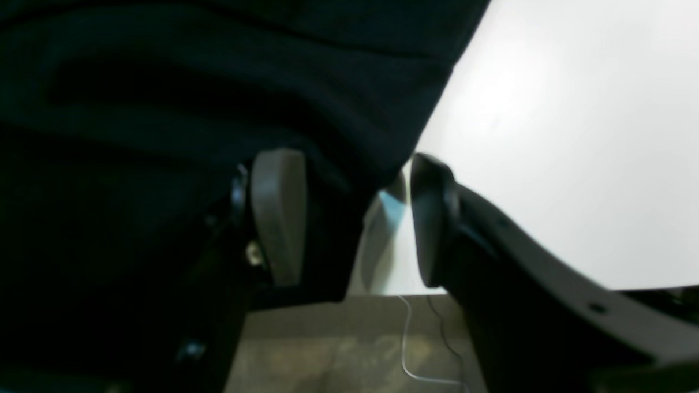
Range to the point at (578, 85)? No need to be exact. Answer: 12 cm
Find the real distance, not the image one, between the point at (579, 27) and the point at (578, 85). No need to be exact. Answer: 2 cm
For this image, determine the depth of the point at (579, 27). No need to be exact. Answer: 11 cm
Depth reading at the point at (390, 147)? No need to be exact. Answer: 11 cm
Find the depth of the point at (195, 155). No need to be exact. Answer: 11 cm
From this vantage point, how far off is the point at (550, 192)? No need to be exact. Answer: 12 cm
